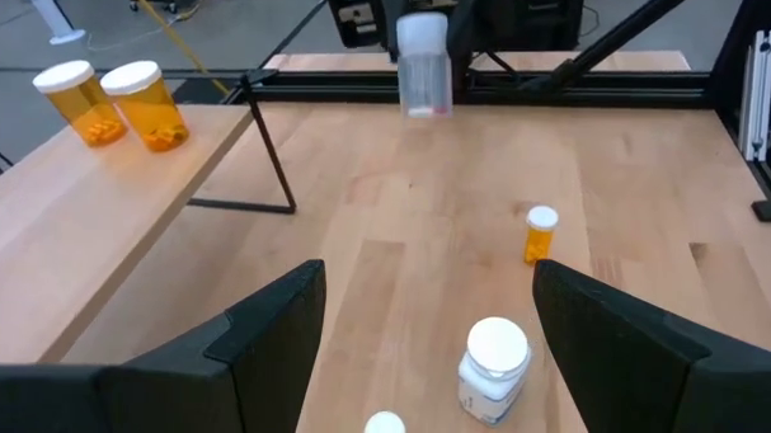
Prompt: If the slim orange bottle near x=544, y=217 were pushed a little toward the right edge of the frame, would it get farther from the centre?
A) no B) yes
Response: B) yes

Prompt: If the image is turned a quarter turn counterclockwise, does the orange pill bottle near x=131, y=83 end up lower or higher than the slim orange bottle near x=544, y=217?
A) lower B) higher
Response: A) lower

Prompt: Scanning this photo from bottom to top, which do you reach first, the slim orange bottle near x=544, y=217 or the white cap near x=66, y=75?
A) the white cap B) the slim orange bottle
Response: B) the slim orange bottle

